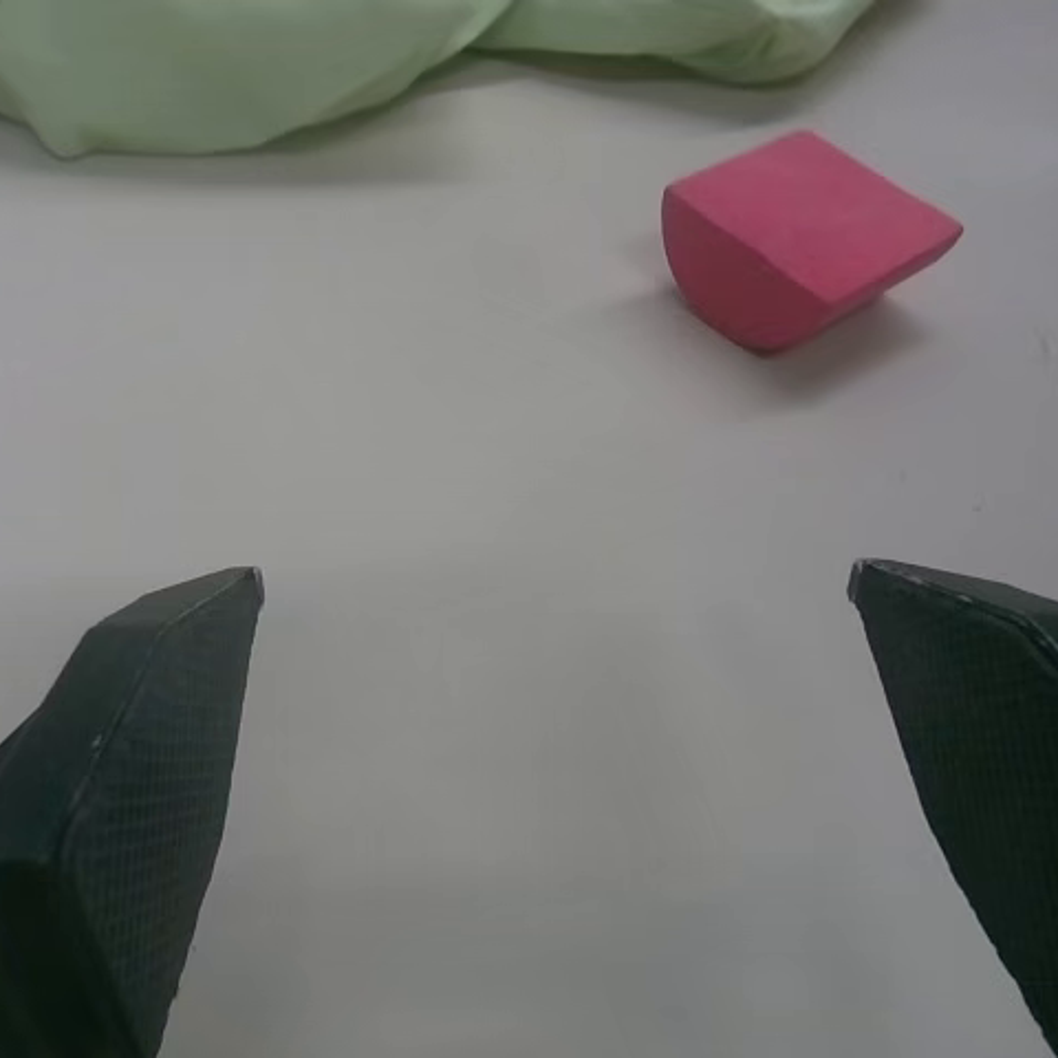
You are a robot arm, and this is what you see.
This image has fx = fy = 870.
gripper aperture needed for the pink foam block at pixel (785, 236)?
About 5.4 centimeters, judging by the image.
